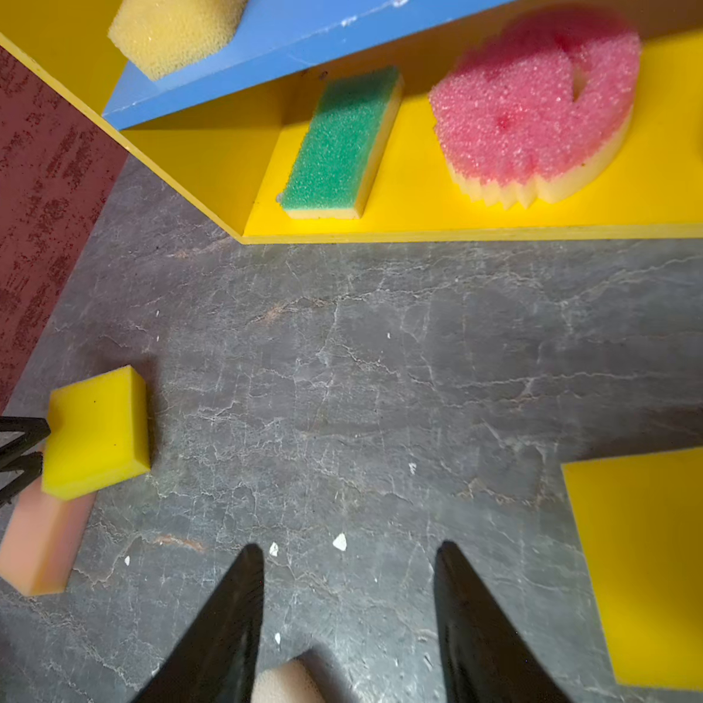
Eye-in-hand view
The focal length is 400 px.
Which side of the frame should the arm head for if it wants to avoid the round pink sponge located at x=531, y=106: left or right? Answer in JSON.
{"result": "left"}
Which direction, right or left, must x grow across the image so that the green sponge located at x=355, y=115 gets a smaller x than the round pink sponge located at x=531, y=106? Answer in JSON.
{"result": "right"}
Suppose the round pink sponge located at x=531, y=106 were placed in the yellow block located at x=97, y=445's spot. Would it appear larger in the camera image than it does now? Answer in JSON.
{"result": "no"}
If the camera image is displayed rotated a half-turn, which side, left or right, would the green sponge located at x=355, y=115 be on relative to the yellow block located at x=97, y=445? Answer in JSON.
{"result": "left"}
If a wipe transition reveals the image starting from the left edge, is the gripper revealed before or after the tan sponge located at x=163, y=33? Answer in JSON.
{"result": "after"}
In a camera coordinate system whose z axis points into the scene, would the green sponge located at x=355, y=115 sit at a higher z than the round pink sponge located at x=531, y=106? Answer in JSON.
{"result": "yes"}
